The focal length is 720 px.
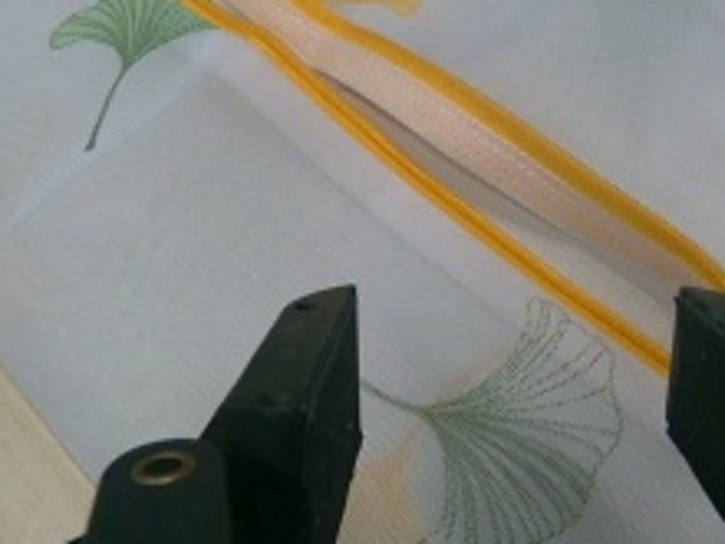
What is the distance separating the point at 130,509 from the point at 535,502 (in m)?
0.076

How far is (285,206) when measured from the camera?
0.158 metres

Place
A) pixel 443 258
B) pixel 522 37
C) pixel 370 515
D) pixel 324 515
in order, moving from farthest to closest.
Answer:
pixel 522 37 > pixel 443 258 > pixel 370 515 > pixel 324 515

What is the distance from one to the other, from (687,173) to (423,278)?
61 millimetres

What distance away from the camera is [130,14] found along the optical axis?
0.194 m

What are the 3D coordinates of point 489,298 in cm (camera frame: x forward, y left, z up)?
(13.9, -2.5, -0.5)

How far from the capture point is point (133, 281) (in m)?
0.155

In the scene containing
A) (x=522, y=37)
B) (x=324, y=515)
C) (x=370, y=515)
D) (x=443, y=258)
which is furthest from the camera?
(x=522, y=37)

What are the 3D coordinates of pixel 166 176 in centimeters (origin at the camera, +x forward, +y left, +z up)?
(16.7, 4.3, 2.1)

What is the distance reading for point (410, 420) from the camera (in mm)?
130

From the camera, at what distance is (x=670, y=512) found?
11.4cm

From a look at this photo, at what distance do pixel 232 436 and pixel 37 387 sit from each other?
0.288 ft

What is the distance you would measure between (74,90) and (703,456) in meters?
0.164

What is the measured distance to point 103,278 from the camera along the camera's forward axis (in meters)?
0.156

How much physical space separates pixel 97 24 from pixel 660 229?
149 millimetres

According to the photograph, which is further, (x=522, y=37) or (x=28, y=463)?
(x=522, y=37)

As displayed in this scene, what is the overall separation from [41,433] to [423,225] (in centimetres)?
8.3

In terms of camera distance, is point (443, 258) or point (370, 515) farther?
point (443, 258)

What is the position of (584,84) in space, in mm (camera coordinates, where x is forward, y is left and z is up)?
(160, -51, 43)

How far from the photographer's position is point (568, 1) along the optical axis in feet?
0.568

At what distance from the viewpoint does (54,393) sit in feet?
0.475

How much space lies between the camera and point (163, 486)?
6.7 centimetres
